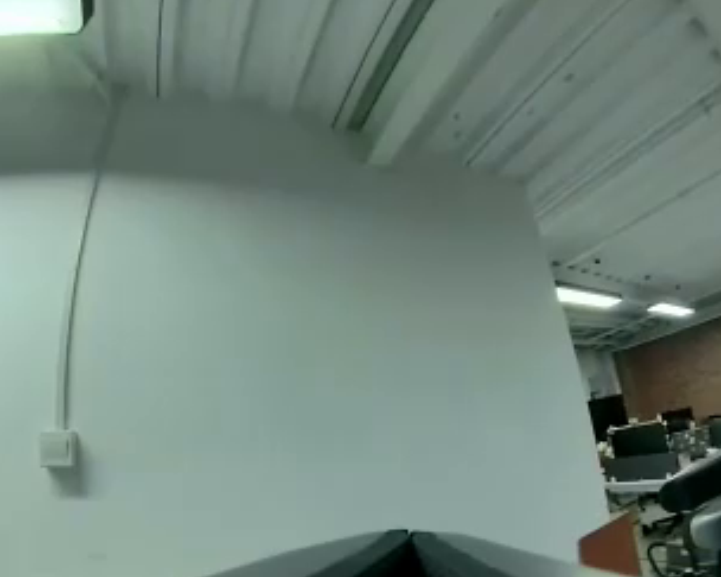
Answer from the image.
- Which one is less deep in the scene, the point at (x=300, y=77) or the point at (x=98, y=231)?
- the point at (x=98, y=231)
- In terms of depth, which comes first from the camera: the point at (x=662, y=468) or the point at (x=698, y=343)?
- the point at (x=662, y=468)
- Depth to the point at (x=572, y=222), please. In centimeters, please. A rough figure will do. Spell it out.
- two hundred thirty-three centimetres
- How long would a straight line from the point at (x=302, y=440) to the point at (x=572, y=222) be (centimeters)? A rough figure will do. Spell it out.
- two hundred thirty-seven centimetres
